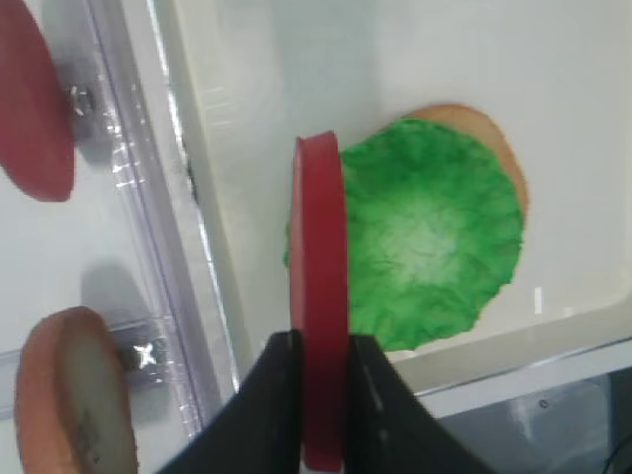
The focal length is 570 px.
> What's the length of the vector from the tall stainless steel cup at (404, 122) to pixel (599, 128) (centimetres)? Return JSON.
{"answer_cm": null}
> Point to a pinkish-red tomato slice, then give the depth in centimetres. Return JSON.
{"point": [321, 323], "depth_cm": 10.5}
